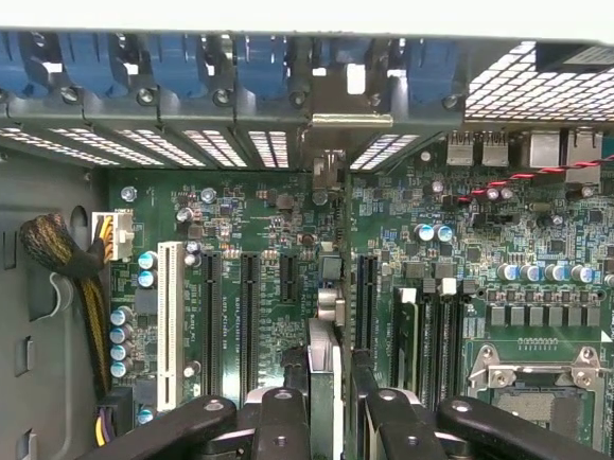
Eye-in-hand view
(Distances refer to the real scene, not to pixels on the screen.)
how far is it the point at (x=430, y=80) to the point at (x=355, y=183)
About 4.8in.
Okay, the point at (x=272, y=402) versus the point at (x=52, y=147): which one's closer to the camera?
The point at (x=272, y=402).
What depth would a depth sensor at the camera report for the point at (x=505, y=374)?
About 8.7in.
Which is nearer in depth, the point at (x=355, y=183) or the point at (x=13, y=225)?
The point at (x=13, y=225).
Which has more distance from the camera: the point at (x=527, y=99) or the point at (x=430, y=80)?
The point at (x=527, y=99).
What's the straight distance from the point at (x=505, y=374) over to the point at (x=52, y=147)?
About 9.3in.
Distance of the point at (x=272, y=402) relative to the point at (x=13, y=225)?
About 4.8in.
